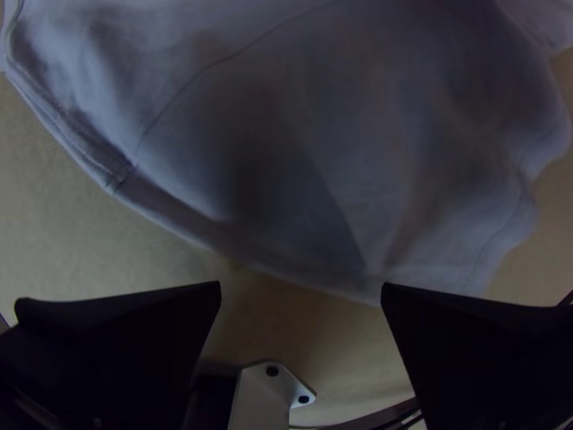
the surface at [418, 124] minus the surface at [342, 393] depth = -5.9cm
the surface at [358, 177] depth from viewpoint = 10.8cm
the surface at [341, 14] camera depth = 8.5cm
